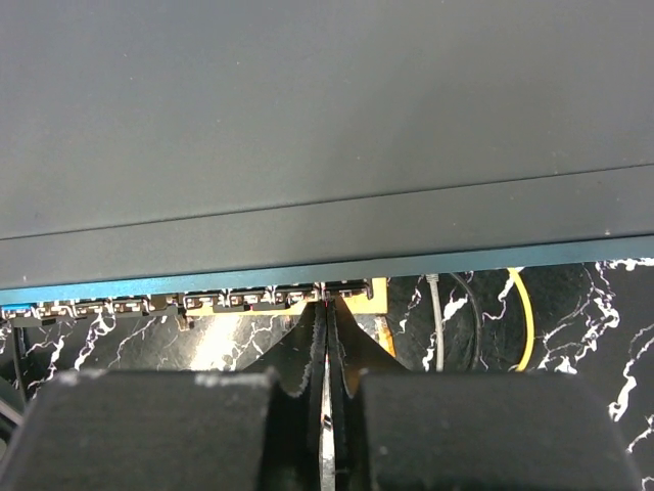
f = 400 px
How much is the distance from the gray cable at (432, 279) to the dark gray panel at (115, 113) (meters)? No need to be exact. 0.34
